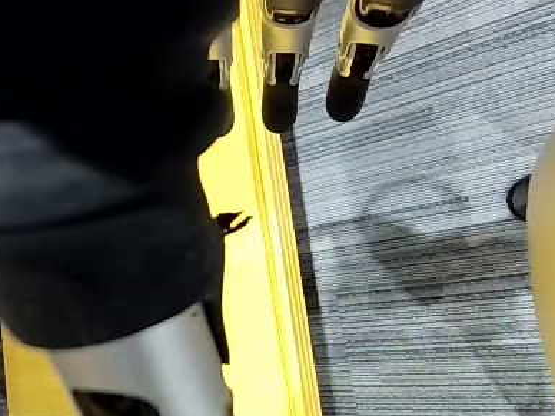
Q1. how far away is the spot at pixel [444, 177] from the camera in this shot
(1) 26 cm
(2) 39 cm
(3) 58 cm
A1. 3

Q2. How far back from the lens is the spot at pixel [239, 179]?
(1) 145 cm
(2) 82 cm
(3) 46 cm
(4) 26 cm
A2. 3

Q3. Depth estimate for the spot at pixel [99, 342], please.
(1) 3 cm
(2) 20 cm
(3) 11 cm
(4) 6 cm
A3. 4

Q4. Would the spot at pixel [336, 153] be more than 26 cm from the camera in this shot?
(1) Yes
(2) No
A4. 1

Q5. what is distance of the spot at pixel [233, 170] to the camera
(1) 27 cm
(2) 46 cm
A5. 2

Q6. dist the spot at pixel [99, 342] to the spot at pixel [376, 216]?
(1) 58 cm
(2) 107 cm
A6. 1

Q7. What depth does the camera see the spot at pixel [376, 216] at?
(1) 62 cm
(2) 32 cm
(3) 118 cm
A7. 1

